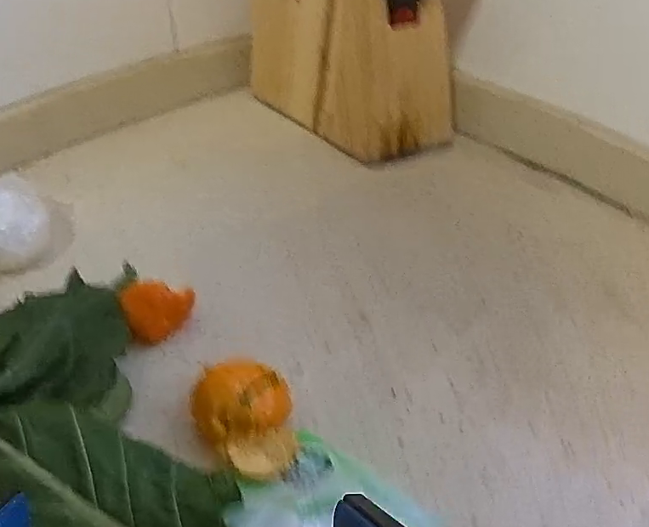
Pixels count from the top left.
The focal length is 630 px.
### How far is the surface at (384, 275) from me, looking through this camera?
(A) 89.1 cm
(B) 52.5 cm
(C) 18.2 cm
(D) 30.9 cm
(D)

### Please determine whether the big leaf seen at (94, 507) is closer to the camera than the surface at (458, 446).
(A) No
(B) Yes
(B)

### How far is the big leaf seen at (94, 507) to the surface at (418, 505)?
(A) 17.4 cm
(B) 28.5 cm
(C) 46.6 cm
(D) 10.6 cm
(D)

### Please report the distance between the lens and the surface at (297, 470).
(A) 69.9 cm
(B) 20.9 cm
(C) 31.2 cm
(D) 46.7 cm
(B)

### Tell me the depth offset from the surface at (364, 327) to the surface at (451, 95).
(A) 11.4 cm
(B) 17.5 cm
(B)

